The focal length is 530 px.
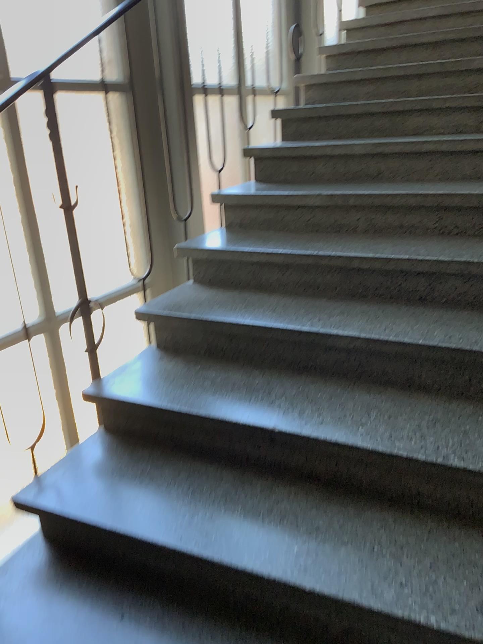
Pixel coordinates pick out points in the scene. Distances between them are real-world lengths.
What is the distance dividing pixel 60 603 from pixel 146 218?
1.71 meters

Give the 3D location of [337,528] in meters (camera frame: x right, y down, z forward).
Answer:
(0.23, 0.50, 1.26)

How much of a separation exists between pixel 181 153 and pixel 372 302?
1202 millimetres

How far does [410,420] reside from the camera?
1394 mm

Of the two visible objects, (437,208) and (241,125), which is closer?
(437,208)

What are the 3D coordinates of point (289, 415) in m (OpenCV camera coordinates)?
(0.13, 0.27, 1.46)

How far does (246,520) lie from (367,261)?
92 centimetres

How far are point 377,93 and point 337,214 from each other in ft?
3.41

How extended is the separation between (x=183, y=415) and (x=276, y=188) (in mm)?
1255

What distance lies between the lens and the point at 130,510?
1.37m

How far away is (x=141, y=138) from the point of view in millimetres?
2400

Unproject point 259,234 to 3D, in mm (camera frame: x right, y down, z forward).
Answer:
(77, -334, 2205)

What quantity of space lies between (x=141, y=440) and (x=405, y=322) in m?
0.88

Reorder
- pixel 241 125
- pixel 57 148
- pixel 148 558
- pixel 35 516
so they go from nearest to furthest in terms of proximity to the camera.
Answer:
1. pixel 148 558
2. pixel 35 516
3. pixel 57 148
4. pixel 241 125

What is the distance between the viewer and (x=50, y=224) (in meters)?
2.14

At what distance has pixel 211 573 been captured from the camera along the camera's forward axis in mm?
1214

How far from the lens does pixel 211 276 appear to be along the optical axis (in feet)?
6.74

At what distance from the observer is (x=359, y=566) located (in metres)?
1.15

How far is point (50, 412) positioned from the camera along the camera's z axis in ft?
7.05

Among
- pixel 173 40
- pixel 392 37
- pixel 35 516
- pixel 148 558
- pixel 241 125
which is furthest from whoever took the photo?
pixel 392 37

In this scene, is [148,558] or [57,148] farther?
[57,148]

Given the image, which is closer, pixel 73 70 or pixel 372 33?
pixel 73 70

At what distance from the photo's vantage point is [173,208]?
256cm
